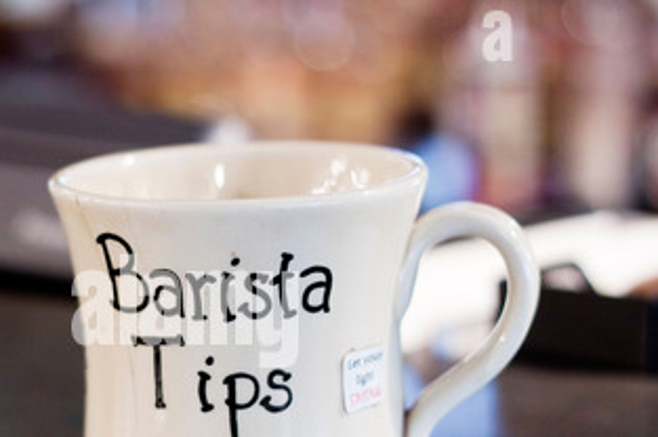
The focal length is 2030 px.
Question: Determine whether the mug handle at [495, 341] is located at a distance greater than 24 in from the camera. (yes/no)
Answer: no

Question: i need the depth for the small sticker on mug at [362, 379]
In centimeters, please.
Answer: Close to 46.8 cm.

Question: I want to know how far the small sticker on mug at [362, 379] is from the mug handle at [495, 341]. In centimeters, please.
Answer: Just about 3.3 cm.

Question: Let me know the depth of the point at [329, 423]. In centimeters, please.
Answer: Roughly 46.4 cm from the viewpoint.

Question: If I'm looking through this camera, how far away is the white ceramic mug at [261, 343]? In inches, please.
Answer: Depth: 17.9 in.

